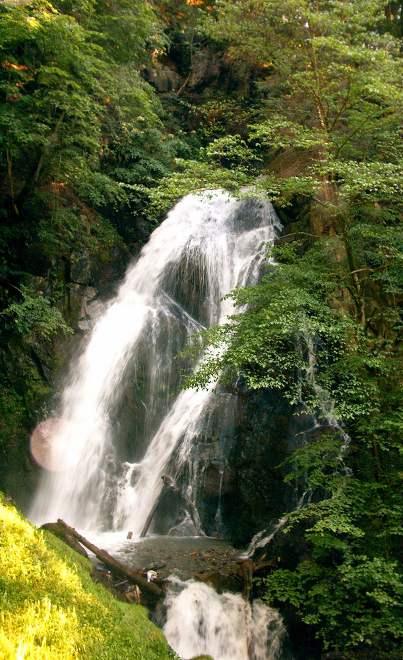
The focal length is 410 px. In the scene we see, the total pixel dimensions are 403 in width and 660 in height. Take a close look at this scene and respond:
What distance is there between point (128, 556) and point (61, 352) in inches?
212

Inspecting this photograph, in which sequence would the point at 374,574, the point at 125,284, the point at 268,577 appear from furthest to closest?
the point at 125,284 > the point at 268,577 > the point at 374,574

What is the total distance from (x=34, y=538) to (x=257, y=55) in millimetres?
10743

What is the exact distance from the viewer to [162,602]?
5.61 meters

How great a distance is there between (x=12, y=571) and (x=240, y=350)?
11.9 ft

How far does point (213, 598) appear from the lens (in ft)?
19.0

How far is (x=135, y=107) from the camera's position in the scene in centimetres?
1220

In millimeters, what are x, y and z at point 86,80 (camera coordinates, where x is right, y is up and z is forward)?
(-2590, 5602, 9266)

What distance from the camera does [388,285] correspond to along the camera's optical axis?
24.2 ft

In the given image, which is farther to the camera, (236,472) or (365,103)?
(236,472)

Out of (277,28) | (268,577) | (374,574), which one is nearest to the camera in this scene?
(374,574)

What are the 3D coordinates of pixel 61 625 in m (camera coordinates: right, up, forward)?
(-0.94, -1.98, 2.77)

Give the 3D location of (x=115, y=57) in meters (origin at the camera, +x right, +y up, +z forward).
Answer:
(-2.50, 7.94, 12.05)

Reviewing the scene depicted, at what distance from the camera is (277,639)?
5.66 meters

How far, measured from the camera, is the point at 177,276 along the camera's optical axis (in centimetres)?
1198

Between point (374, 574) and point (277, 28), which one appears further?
point (277, 28)

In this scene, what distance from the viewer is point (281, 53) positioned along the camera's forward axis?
8617mm

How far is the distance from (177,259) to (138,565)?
827cm

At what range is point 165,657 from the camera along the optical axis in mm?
3807

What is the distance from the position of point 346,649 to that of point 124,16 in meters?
14.6

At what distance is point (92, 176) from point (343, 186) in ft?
22.5

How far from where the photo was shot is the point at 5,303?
9789 mm

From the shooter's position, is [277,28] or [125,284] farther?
[125,284]
